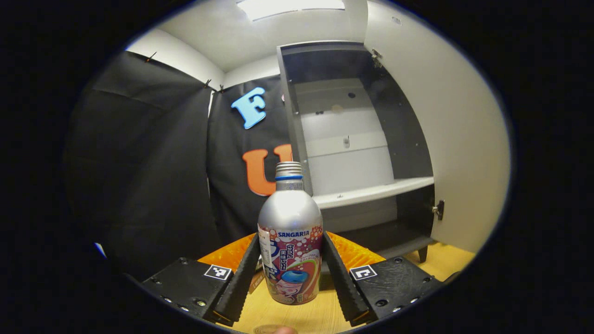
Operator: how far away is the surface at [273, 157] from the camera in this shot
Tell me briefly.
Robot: Depth: 78.4 centimeters.
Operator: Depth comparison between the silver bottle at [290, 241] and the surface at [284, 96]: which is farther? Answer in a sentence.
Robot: I think the surface at [284, 96].
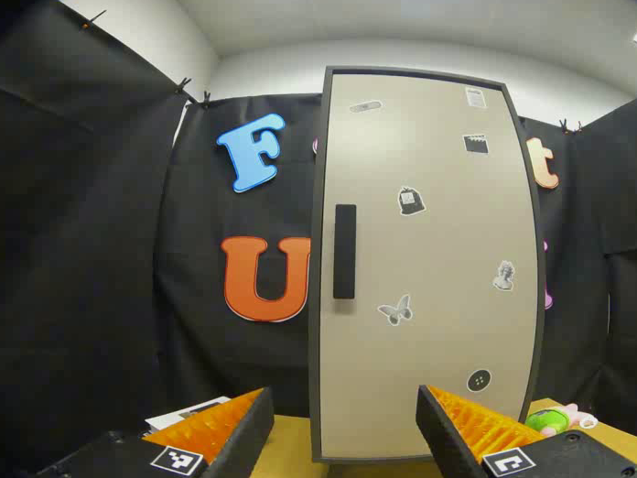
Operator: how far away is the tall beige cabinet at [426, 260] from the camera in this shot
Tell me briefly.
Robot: Depth: 39.8 centimeters.
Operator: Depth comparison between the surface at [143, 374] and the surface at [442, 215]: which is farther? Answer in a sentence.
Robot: I think the surface at [143, 374].
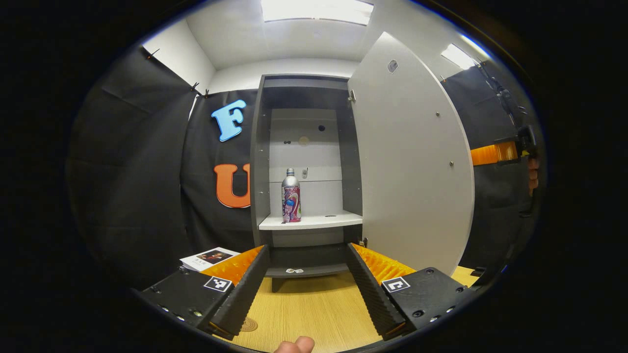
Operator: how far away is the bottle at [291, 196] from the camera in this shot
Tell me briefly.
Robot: Depth: 48.4 centimeters.
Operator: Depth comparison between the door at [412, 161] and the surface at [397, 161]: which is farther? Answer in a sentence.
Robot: I think the surface at [397, 161].
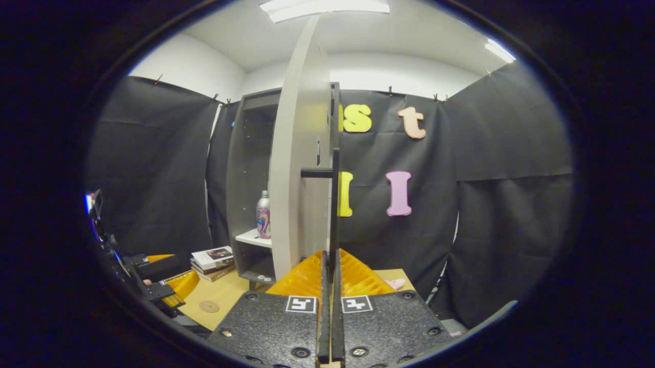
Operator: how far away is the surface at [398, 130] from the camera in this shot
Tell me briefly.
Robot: Depth: 70.3 centimeters.
